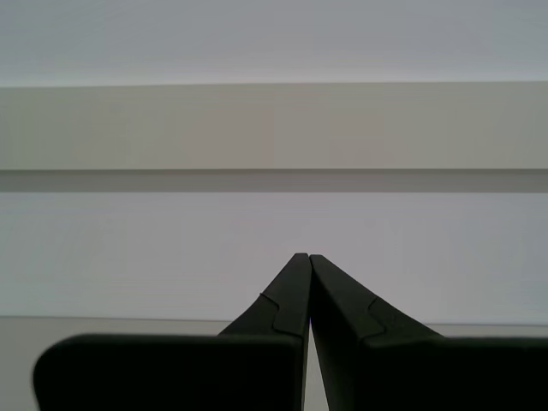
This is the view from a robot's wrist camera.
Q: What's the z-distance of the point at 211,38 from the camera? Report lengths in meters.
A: Approximately 0.445 m.
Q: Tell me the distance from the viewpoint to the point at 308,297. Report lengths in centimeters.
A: The camera is 7.6 cm from the point at 308,297.
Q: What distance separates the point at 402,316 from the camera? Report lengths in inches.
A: Close to 2.6 in.
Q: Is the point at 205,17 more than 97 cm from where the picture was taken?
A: No
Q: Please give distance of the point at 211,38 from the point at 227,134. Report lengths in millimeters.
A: They're about 129 mm apart.
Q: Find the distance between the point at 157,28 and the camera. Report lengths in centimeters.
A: 44.5 cm.
